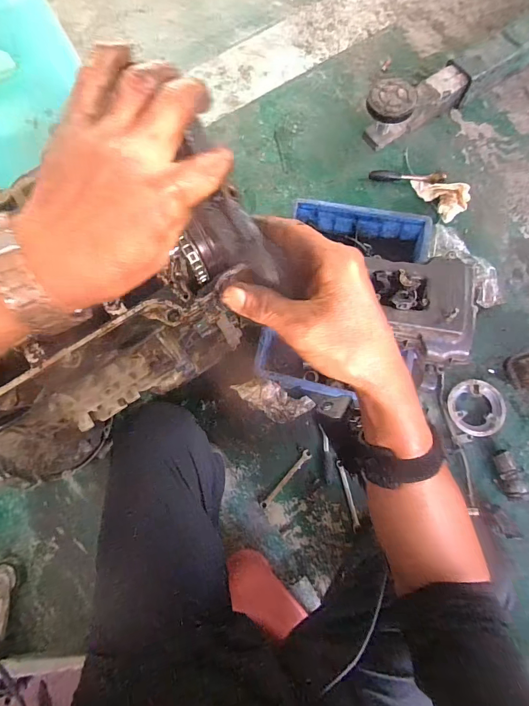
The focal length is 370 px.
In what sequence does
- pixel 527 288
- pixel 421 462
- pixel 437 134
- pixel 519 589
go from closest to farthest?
pixel 421 462 < pixel 519 589 < pixel 527 288 < pixel 437 134

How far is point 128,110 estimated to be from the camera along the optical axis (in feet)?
0.623

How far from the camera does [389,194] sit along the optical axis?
0.986 metres

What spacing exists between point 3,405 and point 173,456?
51.7cm

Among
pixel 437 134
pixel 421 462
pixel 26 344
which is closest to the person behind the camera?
pixel 421 462

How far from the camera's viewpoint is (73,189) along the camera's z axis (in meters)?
0.190

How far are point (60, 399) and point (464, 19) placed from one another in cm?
145.1

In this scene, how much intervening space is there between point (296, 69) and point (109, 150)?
121.4cm

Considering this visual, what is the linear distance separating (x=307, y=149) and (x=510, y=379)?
78.4 centimetres

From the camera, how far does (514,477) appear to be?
76.2 centimetres

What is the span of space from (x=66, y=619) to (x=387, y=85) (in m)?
1.362

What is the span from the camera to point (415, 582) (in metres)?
0.329

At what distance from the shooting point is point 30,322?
0.655 ft

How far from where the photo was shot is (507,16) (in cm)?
103.1

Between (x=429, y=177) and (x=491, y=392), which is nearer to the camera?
(x=491, y=392)

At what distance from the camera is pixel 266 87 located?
1.099 metres

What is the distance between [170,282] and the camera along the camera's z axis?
375 mm

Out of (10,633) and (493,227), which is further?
(493,227)

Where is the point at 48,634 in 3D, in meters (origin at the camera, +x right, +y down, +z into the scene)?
(-0.437, 0.569, 0.752)

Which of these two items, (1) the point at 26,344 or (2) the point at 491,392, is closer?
(1) the point at 26,344

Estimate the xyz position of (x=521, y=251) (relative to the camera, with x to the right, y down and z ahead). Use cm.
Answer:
(63.3, -25.0, 91.8)

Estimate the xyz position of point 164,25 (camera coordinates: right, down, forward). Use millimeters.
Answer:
(-311, -1017, 1155)

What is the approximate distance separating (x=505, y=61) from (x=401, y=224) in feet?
1.758
